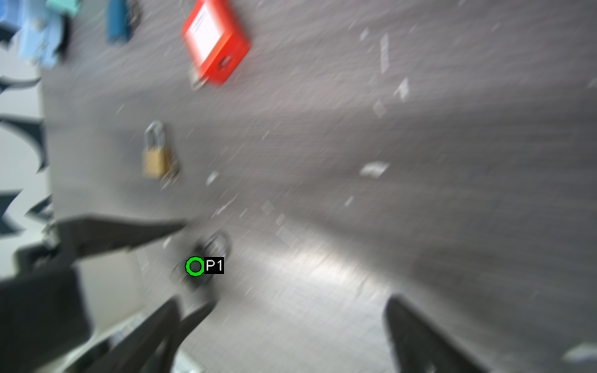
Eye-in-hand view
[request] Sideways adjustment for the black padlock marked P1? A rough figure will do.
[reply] That's 0.08m to the left.
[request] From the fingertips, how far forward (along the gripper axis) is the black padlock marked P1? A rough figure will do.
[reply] 0.08m ahead.
